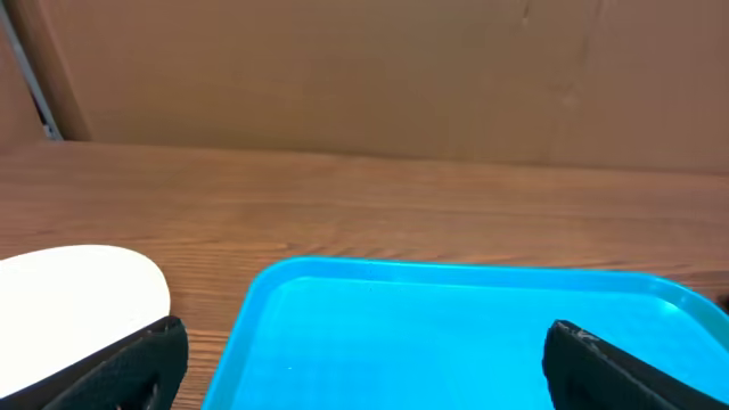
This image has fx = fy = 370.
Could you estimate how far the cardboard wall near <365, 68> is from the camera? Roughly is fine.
0.55 metres
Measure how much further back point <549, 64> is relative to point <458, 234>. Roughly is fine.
0.10 metres
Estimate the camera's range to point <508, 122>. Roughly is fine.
0.59 metres
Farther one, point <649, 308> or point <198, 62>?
point <198, 62>
